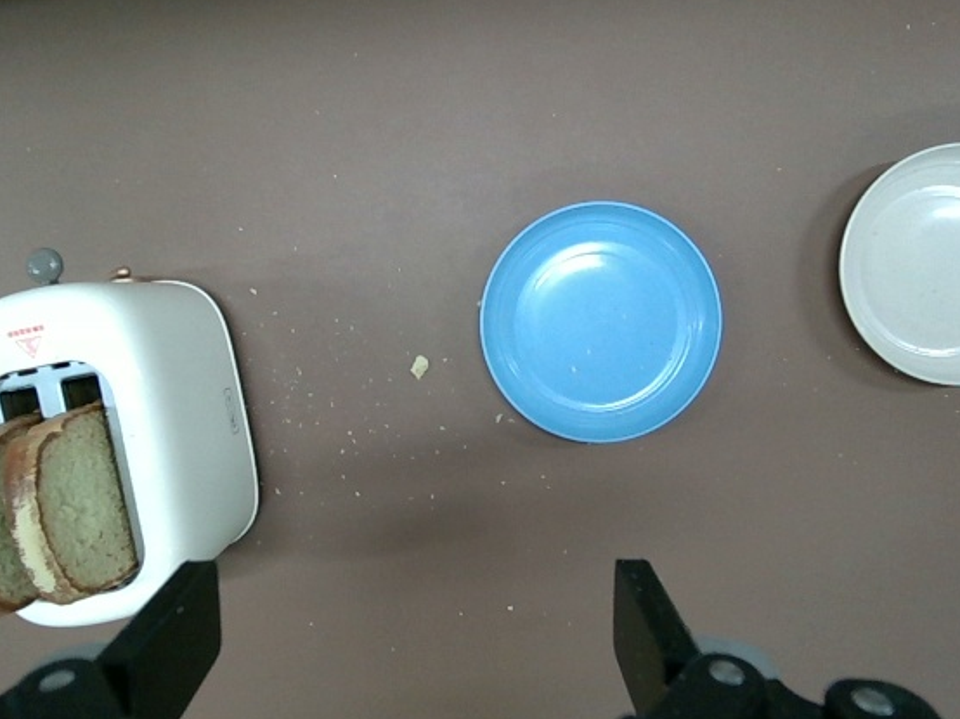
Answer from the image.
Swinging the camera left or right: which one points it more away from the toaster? right
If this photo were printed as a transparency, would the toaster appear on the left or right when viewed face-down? right
